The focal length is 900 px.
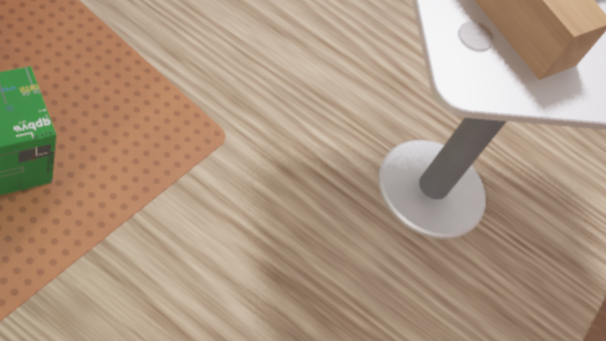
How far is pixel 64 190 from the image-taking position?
0.69 m

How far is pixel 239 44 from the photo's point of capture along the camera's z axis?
32.46 inches

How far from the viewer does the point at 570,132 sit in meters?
0.88

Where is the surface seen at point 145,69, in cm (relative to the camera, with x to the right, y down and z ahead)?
(-13.8, -8.8, 77.7)

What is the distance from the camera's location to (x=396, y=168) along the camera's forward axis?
2.585 feet

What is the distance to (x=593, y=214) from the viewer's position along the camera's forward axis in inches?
32.75

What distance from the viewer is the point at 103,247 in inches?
26.78

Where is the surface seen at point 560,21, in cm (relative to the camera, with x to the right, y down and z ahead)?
(15.9, -9.2, 57.1)

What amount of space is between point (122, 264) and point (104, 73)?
0.18 meters

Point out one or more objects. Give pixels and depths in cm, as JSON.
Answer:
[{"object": "block", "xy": [536, 2], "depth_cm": 58.2}]

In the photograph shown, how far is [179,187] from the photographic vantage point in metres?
0.73

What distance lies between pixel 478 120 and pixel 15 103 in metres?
0.34

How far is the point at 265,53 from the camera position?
82.7 cm
